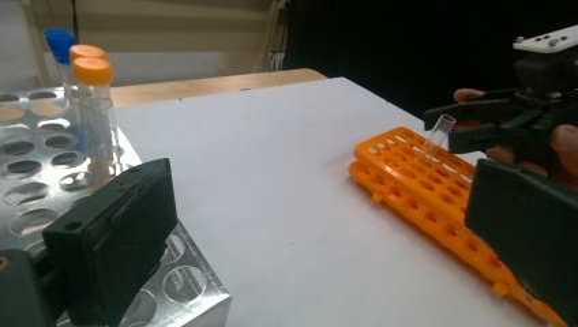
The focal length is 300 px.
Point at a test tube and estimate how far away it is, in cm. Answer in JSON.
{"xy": [446, 121], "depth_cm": 32.1}
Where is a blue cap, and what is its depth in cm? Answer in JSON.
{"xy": [59, 37], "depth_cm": 21.1}
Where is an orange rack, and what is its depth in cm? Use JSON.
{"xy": [421, 187], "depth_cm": 30.1}
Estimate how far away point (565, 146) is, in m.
0.251
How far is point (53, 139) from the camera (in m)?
0.202
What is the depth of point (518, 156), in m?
0.268
